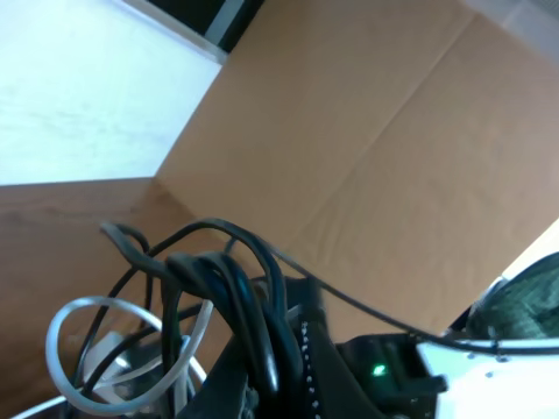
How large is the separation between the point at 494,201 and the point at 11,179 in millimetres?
946

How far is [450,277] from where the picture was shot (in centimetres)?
86.0

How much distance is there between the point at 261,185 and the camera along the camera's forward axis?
37.73 inches

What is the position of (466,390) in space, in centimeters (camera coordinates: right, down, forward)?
(13.6, 13.2, 27.2)

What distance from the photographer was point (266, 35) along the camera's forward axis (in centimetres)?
89.8

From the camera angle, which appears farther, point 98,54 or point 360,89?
point 360,89

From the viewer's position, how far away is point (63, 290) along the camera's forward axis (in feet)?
1.803

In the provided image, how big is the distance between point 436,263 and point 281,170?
425 mm

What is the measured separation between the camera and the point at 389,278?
2.949 ft

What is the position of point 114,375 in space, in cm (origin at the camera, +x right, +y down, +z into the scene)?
(-10.3, 10.3, 23.5)

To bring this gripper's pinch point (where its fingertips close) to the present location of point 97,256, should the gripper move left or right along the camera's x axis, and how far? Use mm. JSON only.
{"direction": "left", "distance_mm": 316}

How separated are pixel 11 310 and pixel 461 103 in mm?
877

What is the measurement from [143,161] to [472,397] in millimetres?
875

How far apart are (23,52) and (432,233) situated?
82.5 cm

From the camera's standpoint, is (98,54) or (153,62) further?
(153,62)

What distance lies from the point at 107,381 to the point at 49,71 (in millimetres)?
521

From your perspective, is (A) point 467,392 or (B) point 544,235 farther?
(B) point 544,235

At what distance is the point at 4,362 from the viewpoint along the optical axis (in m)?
0.419

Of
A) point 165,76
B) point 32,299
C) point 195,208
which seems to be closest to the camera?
point 32,299

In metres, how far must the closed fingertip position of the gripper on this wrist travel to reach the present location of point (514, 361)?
0.280

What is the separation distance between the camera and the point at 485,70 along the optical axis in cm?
78.4

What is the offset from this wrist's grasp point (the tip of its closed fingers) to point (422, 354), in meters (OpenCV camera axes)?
(0.115, 0.083, 0.207)

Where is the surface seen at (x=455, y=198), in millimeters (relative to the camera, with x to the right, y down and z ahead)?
(393, -25, 837)

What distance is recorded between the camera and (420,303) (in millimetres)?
884

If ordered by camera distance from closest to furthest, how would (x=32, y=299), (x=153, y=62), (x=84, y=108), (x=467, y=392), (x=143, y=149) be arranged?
(x=467, y=392)
(x=32, y=299)
(x=84, y=108)
(x=153, y=62)
(x=143, y=149)

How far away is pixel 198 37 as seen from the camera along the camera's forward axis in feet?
2.774

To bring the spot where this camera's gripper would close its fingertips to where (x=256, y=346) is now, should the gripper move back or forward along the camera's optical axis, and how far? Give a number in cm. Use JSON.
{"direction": "back", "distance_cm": 2.1}
